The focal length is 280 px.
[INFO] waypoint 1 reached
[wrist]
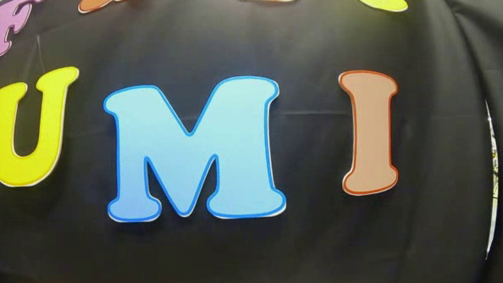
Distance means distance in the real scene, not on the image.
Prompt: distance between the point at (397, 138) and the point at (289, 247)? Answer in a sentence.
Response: The straight-line distance between the point at (397, 138) and the point at (289, 247) is 36.6 cm.

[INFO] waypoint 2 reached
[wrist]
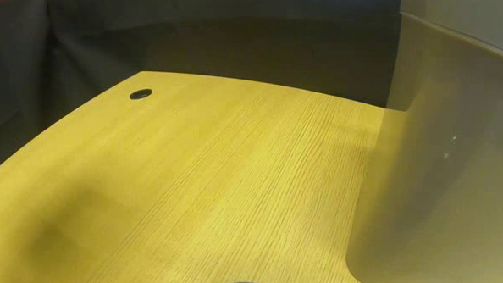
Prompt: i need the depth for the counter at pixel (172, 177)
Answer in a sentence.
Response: The counter at pixel (172, 177) lies at roughly 35.1 cm from the camera.

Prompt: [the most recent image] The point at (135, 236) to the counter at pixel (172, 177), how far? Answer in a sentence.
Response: The distance separating the point at (135, 236) and the counter at pixel (172, 177) is roughly 10.8 cm.

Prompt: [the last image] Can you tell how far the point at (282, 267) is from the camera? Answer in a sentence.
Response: Looking through the camera, the point at (282, 267) is about 23.7 cm away.

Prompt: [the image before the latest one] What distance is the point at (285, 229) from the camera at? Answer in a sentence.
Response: The distance from the camera to the point at (285, 229) is 50.8 cm.

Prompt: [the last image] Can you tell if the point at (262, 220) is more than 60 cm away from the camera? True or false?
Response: False

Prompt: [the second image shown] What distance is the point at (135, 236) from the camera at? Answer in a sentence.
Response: The range from the camera to the point at (135, 236) is 26.9 cm.

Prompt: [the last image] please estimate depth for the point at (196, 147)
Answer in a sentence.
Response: The point at (196, 147) is at a depth of 40.6 cm.

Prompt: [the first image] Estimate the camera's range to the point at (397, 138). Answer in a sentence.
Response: Along the camera's viewing axis, the point at (397, 138) is 55.4 cm out.

